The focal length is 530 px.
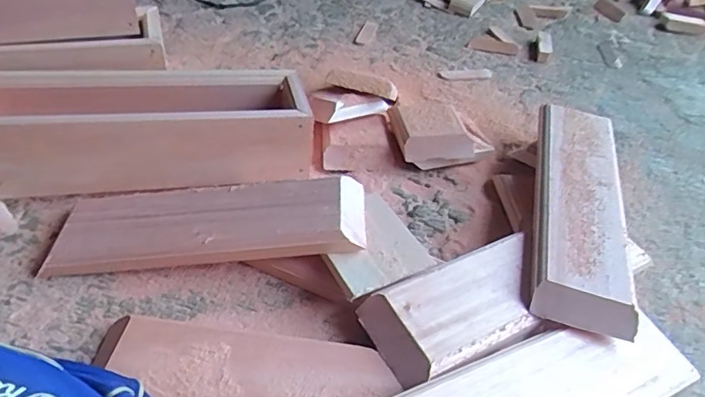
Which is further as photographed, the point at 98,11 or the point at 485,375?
the point at 98,11

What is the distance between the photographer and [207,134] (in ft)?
2.313

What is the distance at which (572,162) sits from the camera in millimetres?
724

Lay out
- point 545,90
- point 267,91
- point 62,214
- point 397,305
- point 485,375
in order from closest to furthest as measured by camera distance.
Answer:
point 485,375
point 397,305
point 62,214
point 267,91
point 545,90

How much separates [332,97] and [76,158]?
38.0 centimetres

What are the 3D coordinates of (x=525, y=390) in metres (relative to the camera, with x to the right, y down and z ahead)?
(0.166, 0.184, 0.504)

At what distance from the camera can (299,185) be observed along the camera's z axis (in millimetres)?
659

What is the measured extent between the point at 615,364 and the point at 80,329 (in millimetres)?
574

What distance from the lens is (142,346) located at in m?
0.533

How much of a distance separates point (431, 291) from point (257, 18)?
84.8 centimetres

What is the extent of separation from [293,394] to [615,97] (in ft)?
2.934

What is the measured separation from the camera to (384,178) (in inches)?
31.91

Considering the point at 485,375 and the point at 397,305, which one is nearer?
the point at 485,375

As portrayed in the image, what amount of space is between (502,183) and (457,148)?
0.088 meters

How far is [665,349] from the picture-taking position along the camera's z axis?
57.2 centimetres

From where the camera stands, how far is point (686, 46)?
128.1 centimetres

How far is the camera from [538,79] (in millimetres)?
1088

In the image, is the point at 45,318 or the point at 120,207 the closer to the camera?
the point at 45,318

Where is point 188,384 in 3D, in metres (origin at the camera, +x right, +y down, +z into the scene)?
(-0.158, 0.180, 0.507)

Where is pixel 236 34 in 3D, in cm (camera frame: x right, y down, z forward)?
(-24.9, -35.5, 113.3)

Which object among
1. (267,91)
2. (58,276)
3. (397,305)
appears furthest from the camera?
(267,91)

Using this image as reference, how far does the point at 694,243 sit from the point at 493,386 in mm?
449

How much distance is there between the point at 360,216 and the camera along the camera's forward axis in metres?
0.635
